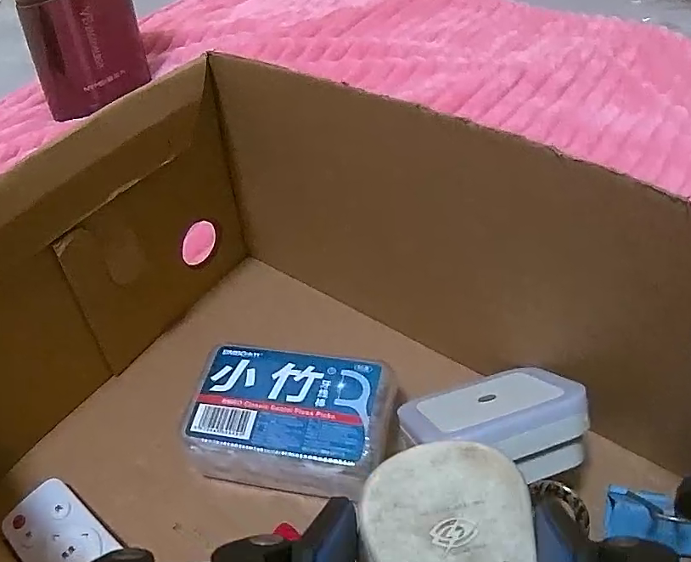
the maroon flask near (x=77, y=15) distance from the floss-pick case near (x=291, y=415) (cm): 47.1
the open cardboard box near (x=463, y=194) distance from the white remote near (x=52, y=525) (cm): 22.1
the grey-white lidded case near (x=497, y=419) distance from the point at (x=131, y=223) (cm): 18.8
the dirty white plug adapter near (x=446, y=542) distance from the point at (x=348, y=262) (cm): 19.2
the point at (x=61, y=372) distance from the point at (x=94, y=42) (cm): 38.7
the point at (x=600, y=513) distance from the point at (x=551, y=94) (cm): 36.1
